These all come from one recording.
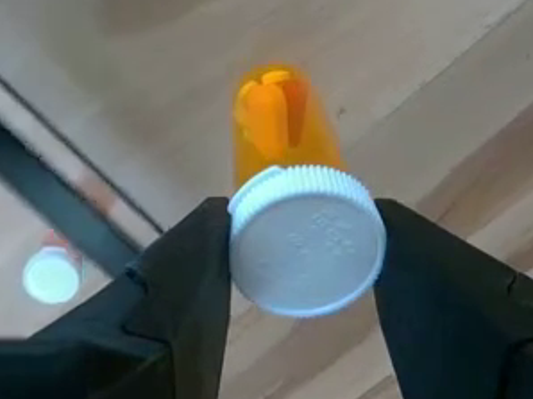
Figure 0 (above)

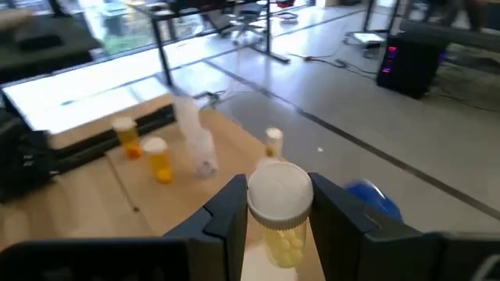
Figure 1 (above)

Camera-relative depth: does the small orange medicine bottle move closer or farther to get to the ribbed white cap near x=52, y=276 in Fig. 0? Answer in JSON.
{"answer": "farther"}
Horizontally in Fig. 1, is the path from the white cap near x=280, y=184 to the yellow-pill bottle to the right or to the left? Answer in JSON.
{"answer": "left"}
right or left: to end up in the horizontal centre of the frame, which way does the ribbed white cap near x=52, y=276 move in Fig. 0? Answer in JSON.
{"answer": "right"}
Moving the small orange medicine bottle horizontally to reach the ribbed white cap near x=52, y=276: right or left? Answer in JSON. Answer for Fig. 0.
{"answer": "left"}
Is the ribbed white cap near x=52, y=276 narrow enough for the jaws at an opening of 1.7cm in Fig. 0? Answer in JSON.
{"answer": false}
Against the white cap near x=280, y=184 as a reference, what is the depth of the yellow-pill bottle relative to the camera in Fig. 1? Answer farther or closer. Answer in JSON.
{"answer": "farther"}
